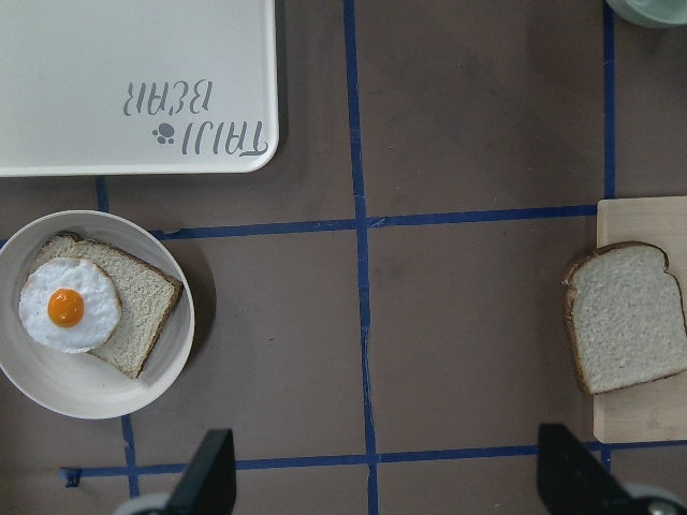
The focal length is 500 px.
If the fried egg at column 70, row 308 were shoved to the left across the picture, would it head toward the middle or the edge?
A: the edge
B: the middle
-> A
Suppose the fried egg at column 70, row 308 stays put and the gripper edges right from the camera's view. Does the gap between them shrink?
A: no
B: yes
-> A
With col = 1 - int(2 * x / width), which index would the plate at column 75, row 385 get, column 0 or column 1?
A: column 0
B: column 1
-> B
